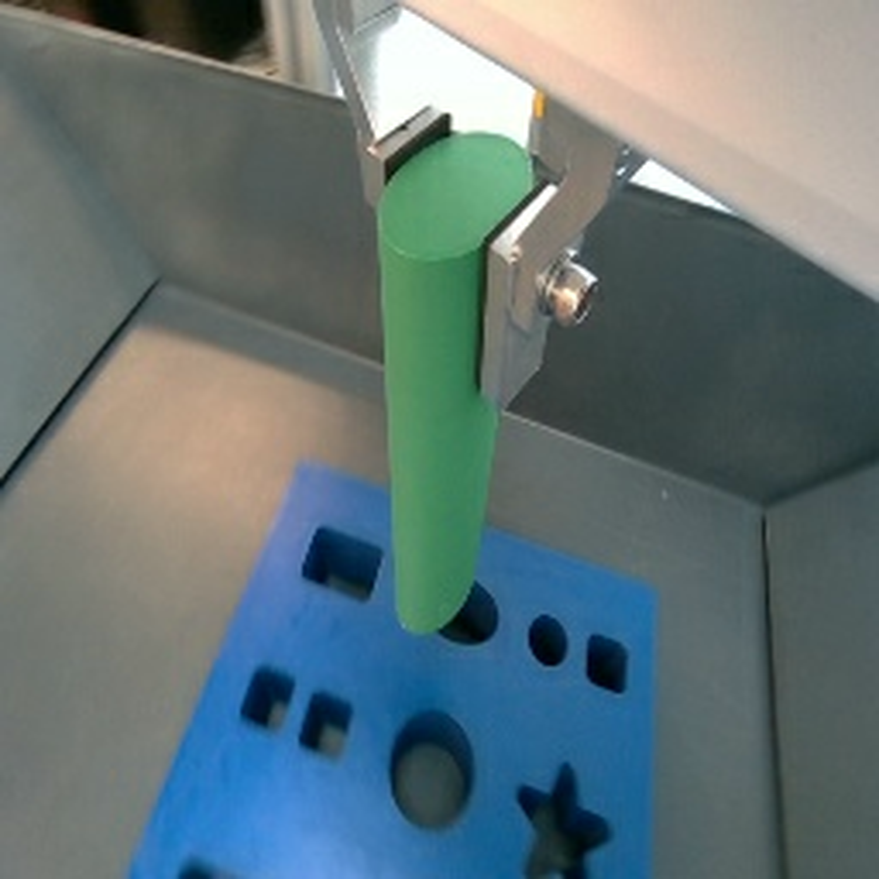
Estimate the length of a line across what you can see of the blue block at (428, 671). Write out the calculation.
Physical size ≈ 23.8 cm
Opposite edges: (214, 671), (654, 671)
Size in pixels = 654 − 214 = 440 px
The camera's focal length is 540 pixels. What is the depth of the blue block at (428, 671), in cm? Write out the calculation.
Distance from the camera = focal length × physical size ÷ size in pixels = 540 × 23.8 ÷ 440 = 29.2 cm
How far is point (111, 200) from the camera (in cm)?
46.0
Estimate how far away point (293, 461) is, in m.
0.41
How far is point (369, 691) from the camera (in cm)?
28.2
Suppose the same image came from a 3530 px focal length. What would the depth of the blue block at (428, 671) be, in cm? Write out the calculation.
Distance from the camera = focal length × physical size ÷ size in pixels = 3530 × 23.8 ÷ 440 = 190.9 cm
